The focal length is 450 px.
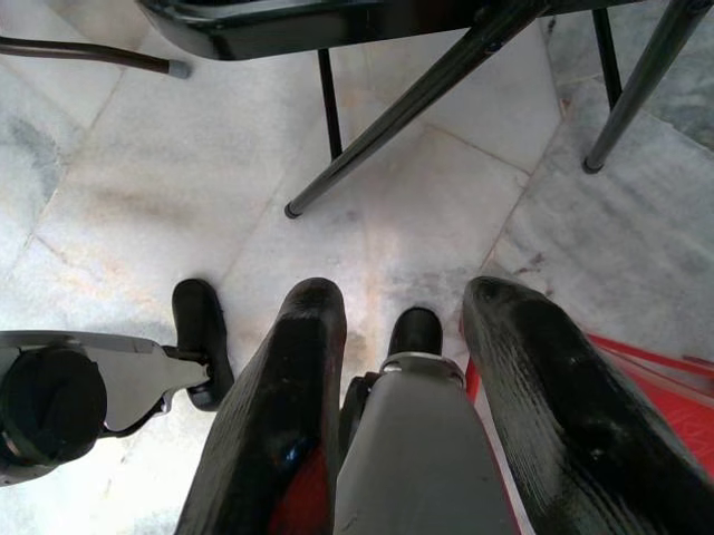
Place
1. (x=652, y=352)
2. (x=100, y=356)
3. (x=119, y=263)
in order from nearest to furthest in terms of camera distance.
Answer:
(x=100, y=356) < (x=652, y=352) < (x=119, y=263)

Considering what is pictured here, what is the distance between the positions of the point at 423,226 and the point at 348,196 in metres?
0.12

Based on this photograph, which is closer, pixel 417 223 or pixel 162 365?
pixel 162 365

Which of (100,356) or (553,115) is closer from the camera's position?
(100,356)

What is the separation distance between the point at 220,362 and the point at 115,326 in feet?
0.62

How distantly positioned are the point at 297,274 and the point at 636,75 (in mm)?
464

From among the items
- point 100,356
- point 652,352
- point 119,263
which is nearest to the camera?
point 100,356

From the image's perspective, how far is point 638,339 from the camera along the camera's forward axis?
607mm

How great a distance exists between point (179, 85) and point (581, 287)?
26.30 inches

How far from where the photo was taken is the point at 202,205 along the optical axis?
0.68 m

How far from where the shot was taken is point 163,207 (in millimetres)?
687

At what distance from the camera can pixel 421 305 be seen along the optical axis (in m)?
0.64

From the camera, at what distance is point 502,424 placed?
0.08 m

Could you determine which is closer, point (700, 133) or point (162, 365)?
point (162, 365)

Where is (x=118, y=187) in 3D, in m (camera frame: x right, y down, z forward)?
(-0.368, -0.122, 0.699)

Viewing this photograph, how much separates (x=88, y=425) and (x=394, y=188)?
46.3cm

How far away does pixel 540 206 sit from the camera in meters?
0.63

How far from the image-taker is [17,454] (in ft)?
1.04

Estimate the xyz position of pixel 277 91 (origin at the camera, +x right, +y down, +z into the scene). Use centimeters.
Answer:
(-11.7, -26.3, 67.5)

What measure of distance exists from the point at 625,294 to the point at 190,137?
671 mm

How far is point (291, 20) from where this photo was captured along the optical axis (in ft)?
0.81

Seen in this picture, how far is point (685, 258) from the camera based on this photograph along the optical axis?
0.60 m

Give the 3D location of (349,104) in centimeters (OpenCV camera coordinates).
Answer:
(-0.8, -23.9, 66.2)
